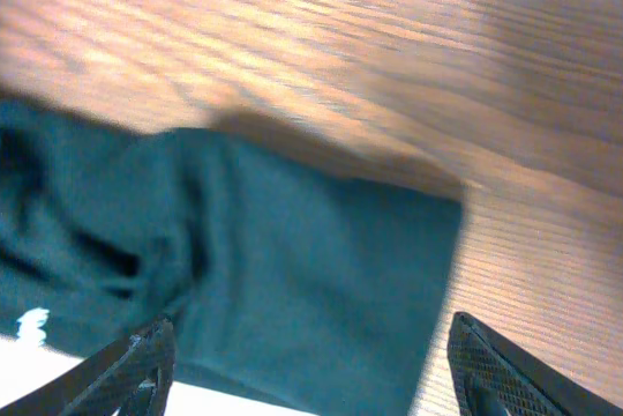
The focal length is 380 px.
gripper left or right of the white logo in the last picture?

Right.

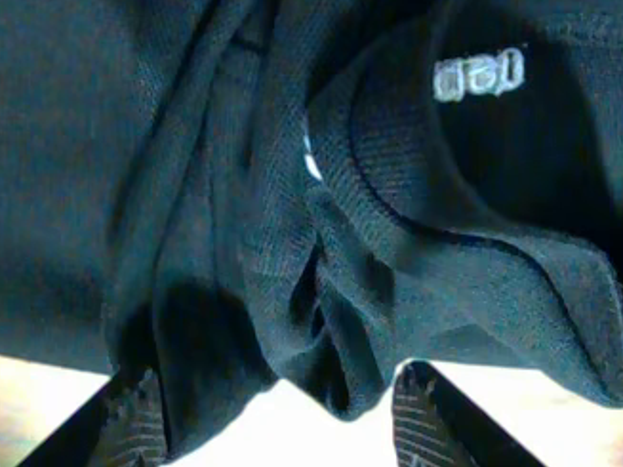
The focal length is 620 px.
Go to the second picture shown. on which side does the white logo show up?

Right.

